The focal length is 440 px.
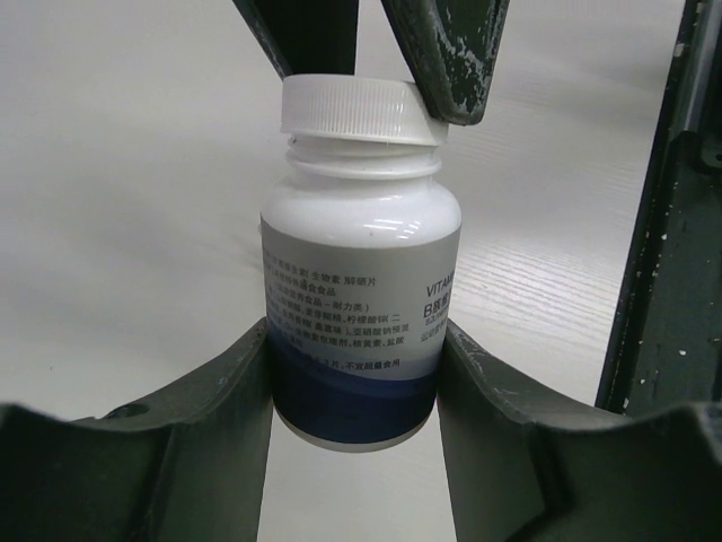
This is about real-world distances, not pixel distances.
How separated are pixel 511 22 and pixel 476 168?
152mm

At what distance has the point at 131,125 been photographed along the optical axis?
1.306 feet

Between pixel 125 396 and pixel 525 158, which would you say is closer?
pixel 125 396

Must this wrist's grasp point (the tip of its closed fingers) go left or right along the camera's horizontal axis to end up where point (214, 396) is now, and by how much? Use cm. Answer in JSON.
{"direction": "left", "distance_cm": 2.8}

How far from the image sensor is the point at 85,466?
0.05 meters

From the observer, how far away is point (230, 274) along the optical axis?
360 millimetres

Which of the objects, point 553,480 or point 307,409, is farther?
point 307,409

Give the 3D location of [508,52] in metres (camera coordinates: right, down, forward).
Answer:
(0.130, -0.201, 0.396)

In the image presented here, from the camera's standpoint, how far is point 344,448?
4.57 inches

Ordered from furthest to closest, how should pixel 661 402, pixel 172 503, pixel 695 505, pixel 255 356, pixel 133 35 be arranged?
pixel 133 35, pixel 661 402, pixel 255 356, pixel 172 503, pixel 695 505

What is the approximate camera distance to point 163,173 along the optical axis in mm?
385

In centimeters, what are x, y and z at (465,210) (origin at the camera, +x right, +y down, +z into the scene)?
(8.3, -5.3, 36.3)

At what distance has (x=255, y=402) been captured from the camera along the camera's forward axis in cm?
11.2

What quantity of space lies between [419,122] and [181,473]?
0.08m

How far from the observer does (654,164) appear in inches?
14.47

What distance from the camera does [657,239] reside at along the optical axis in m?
0.35

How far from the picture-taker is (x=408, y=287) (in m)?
0.10

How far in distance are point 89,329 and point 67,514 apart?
0.36 meters

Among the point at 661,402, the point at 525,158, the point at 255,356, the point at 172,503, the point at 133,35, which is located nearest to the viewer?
the point at 172,503

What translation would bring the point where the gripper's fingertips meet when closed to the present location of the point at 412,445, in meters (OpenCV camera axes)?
(0.037, 0.108, 0.173)

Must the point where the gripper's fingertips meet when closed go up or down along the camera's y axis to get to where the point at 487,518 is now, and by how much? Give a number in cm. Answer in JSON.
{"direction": "down", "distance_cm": 2.7}

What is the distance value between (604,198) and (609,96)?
0.315 feet

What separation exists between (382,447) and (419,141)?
7.8cm

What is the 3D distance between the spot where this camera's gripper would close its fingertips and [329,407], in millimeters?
42

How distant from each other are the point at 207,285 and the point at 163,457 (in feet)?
1.02

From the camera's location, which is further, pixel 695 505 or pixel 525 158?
pixel 525 158

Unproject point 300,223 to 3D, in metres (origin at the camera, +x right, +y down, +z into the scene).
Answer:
(-0.014, -0.011, 0.095)
